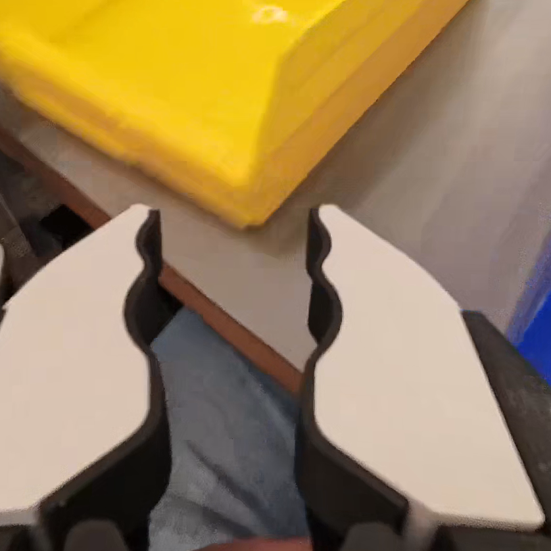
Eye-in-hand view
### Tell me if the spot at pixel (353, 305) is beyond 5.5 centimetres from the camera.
Yes

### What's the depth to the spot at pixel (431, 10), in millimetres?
271 millimetres

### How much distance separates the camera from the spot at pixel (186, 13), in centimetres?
32.7 centimetres

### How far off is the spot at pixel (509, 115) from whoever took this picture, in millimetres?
290 millimetres

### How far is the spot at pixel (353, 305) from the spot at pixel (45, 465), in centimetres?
5.5 centimetres

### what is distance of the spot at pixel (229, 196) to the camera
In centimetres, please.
21.7 centimetres

